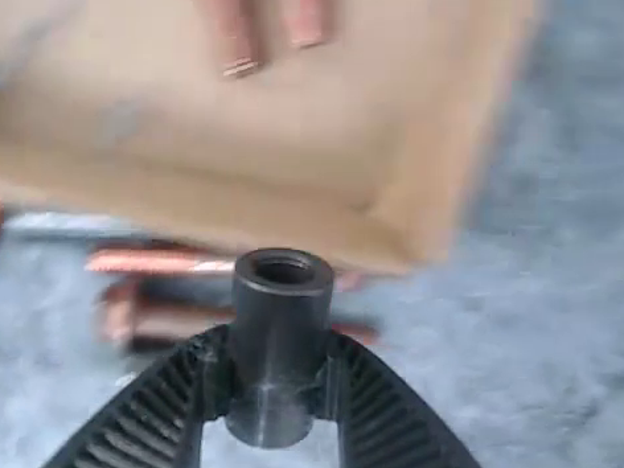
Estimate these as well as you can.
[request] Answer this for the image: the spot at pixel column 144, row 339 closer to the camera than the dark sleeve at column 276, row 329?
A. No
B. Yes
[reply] A
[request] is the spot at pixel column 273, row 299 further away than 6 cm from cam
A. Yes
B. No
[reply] A
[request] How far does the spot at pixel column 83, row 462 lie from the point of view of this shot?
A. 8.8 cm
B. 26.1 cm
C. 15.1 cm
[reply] A
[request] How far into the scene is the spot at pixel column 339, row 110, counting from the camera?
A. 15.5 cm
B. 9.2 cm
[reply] A
